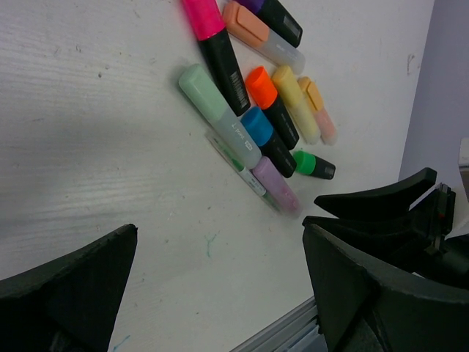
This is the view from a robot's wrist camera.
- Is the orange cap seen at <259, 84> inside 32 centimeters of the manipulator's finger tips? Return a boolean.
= true
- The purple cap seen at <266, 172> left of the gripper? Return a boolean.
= false
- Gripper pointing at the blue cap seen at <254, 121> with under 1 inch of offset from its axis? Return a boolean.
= false
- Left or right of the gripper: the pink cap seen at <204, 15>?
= left
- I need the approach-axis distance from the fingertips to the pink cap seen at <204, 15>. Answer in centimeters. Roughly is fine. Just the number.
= 15
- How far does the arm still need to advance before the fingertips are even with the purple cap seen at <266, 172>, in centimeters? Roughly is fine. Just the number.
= 12
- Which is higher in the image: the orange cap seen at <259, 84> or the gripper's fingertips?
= the orange cap seen at <259, 84>
